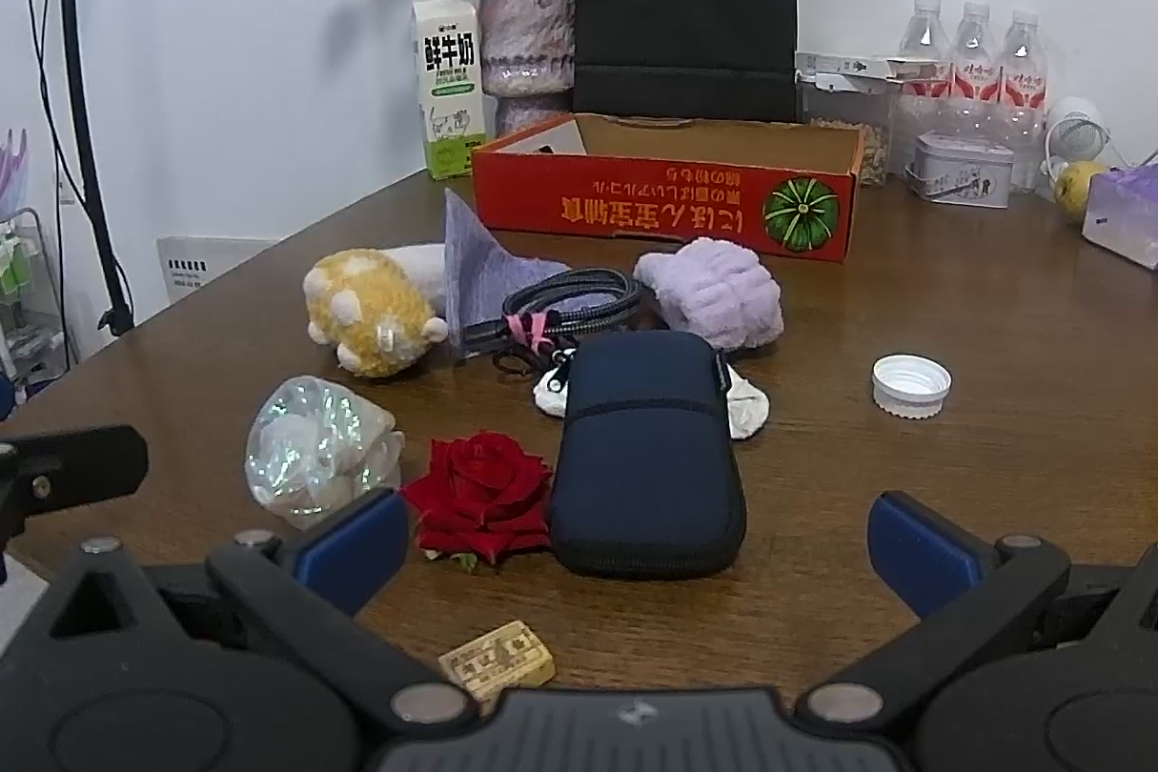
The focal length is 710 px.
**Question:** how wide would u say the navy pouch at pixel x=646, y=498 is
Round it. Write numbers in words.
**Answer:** seven centimetres

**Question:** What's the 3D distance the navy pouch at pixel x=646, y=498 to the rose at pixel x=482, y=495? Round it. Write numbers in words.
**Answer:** six centimetres

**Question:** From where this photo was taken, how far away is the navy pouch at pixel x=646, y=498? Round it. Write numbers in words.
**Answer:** twenty-five centimetres

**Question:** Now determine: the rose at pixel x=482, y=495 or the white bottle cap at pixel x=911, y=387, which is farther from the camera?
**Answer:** the white bottle cap

